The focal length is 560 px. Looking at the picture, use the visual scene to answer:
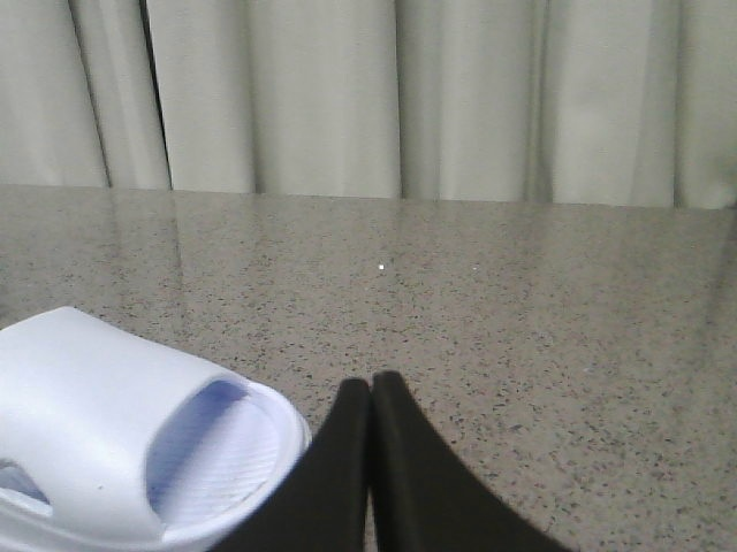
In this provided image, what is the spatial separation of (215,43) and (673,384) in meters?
0.516

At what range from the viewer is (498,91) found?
580 millimetres

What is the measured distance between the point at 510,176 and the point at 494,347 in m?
0.330

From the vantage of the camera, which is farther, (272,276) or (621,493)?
(272,276)

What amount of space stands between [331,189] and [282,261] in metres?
0.208

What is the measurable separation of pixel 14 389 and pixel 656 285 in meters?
0.395

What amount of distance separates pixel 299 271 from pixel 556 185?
1.089 feet

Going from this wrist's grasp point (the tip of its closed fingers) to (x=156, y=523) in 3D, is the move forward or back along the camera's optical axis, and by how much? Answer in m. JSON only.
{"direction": "forward", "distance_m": 0.061}

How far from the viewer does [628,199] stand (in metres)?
0.609

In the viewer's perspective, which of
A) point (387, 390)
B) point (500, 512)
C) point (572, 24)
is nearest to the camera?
point (500, 512)

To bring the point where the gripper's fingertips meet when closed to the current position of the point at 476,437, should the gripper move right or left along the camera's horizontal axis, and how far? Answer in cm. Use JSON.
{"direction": "right", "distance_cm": 4.6}

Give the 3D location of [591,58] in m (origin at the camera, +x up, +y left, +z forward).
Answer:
(0.203, -0.215, 0.560)

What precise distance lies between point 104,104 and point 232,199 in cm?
17.8

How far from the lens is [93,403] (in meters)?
0.198

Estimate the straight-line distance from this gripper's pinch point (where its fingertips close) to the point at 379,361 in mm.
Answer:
196

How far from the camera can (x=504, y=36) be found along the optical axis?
56.0 centimetres

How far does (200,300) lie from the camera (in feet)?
1.256

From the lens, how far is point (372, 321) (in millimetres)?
357

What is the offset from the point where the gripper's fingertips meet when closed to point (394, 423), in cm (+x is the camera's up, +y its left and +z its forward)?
(0.6, -0.3, -2.6)

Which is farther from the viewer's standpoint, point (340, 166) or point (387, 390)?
point (340, 166)

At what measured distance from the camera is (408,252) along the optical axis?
472 mm

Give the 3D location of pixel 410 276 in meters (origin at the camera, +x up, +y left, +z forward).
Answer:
(-0.009, -0.028, 0.423)

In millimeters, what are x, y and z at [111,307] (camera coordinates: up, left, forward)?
(-29, 172, 373)

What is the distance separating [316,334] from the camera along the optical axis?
34.1 cm

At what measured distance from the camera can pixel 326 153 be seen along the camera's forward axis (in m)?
0.626

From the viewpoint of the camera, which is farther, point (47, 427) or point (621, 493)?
point (621, 493)

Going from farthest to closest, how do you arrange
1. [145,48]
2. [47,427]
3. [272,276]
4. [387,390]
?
[145,48] > [272,276] > [47,427] > [387,390]
